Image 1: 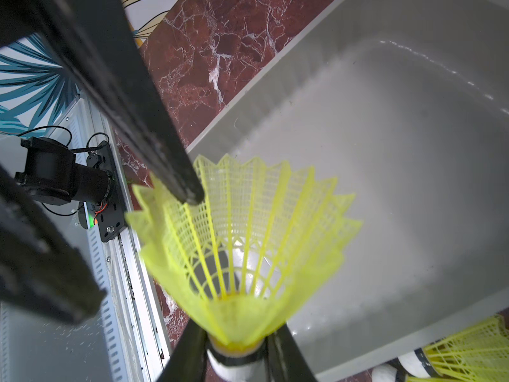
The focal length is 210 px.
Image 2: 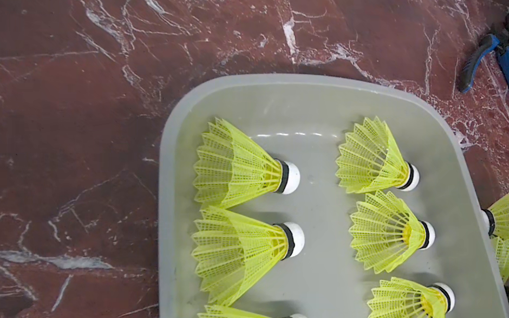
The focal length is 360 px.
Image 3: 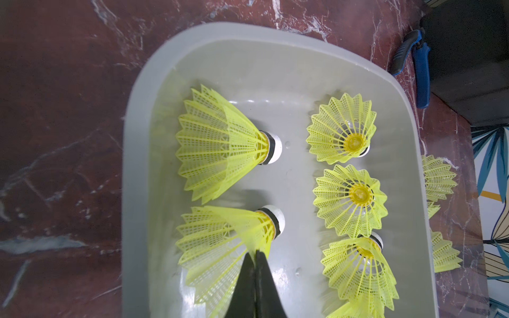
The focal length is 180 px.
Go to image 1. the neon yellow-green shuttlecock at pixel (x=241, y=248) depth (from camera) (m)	0.104
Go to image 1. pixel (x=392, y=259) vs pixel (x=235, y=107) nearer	pixel (x=392, y=259)
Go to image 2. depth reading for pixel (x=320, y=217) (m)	0.311
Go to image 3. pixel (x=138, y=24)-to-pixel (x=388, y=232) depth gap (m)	0.082
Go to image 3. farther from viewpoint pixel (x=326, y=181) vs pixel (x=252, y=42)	pixel (x=326, y=181)
